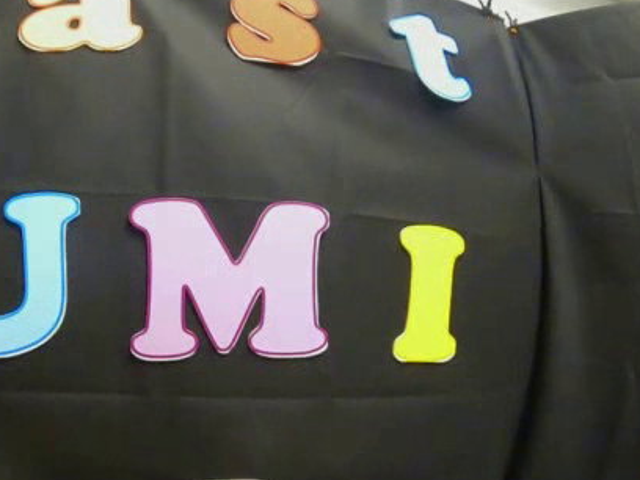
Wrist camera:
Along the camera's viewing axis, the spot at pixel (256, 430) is 851 mm out.
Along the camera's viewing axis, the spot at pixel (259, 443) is 847 mm out.
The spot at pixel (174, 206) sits 882 mm from the camera.
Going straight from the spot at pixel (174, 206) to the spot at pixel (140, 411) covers 425 mm.
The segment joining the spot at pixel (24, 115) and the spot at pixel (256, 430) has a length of 800 mm.
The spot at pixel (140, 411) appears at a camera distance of 779 mm.
